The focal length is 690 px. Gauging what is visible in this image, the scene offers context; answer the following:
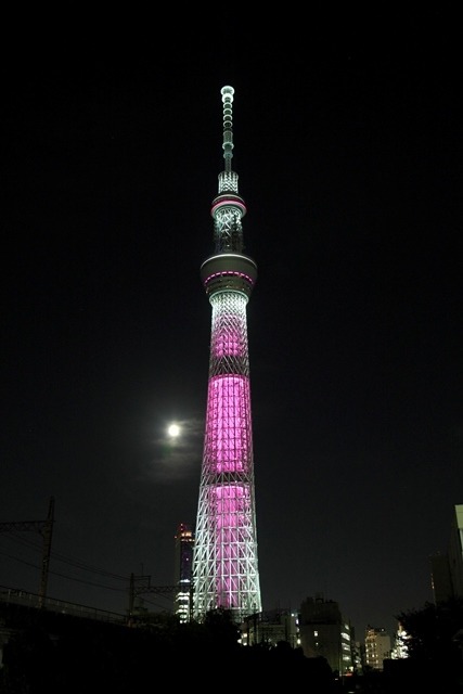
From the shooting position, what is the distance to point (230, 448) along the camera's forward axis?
78312 mm

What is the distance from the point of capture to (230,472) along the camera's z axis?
77125mm

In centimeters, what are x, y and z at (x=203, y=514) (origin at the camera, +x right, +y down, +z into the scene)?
(-312, 1854, 7625)

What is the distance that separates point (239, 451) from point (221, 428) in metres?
3.36

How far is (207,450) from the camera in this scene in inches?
3118

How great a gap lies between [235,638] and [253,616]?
1818 centimetres

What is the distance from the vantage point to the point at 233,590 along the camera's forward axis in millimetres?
73312

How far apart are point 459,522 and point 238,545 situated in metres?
25.4

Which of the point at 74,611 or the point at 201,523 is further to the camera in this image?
the point at 201,523

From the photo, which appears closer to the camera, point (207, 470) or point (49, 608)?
point (49, 608)

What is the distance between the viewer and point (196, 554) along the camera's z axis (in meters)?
75.8

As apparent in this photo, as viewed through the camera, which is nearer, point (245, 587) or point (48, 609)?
point (48, 609)

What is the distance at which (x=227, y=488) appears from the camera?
250ft

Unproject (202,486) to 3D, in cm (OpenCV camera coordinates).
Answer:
(-329, 1567, 7750)

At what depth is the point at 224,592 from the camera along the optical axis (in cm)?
7300

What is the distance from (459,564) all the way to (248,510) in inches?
892

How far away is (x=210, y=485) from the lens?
7681 cm

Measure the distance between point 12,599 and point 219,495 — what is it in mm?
49130

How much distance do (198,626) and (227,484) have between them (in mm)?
29765

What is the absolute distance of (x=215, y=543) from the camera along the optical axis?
2950 inches

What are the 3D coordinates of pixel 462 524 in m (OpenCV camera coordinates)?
(19.74, 15.15, 58.91)
